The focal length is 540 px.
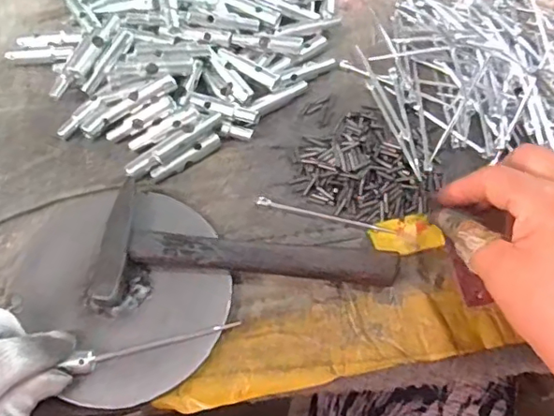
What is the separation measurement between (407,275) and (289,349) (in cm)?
8.6

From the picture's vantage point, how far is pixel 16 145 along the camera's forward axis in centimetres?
36.5

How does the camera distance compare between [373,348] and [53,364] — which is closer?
[53,364]

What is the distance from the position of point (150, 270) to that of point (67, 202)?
0.245 feet

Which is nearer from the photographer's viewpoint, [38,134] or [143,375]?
[143,375]

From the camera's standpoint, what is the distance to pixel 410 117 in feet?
1.257

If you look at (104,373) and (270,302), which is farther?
(270,302)

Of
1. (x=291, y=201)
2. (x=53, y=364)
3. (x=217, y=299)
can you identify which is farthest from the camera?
(x=291, y=201)

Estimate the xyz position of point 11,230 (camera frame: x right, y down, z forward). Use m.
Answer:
(-0.166, 0.014, 0.337)

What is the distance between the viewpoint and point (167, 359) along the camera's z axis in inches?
11.89

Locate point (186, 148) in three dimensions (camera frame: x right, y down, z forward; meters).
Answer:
(-0.059, -0.039, 0.354)

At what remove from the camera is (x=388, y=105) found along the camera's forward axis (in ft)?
1.261

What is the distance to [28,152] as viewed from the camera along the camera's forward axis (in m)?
0.363

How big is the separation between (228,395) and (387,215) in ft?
0.488

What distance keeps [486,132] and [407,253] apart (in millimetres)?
103

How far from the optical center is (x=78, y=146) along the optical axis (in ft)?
1.200

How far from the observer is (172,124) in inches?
14.04

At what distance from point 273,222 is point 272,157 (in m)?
0.047

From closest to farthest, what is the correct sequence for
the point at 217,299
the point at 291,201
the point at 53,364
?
1. the point at 53,364
2. the point at 217,299
3. the point at 291,201

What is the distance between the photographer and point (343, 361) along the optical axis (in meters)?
0.312

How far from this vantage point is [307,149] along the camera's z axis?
1.216ft

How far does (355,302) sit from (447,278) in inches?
2.41

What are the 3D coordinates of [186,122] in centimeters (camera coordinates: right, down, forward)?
(-5.9, -5.6, 35.5)
